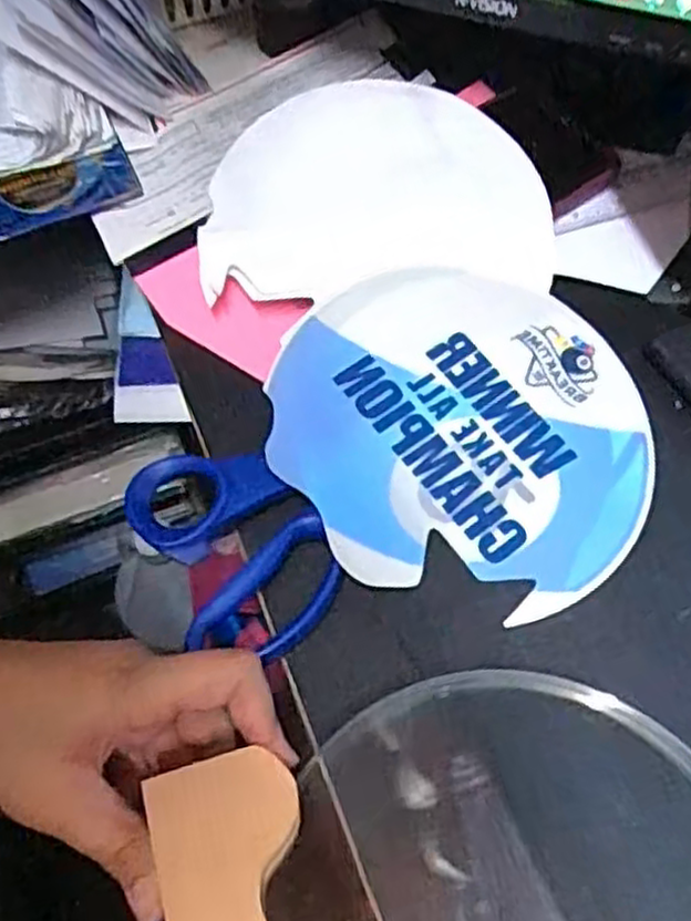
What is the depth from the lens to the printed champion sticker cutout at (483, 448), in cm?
37.7
